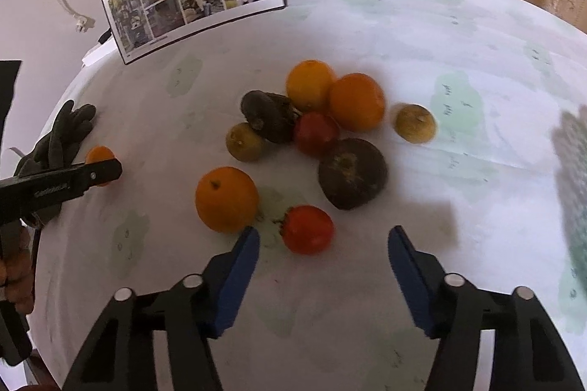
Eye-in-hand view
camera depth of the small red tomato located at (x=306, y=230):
12.4 centimetres
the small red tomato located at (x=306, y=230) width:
2.7 centimetres
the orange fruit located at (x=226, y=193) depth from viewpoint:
13.1 centimetres
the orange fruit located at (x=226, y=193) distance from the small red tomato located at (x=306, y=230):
4.8 centimetres
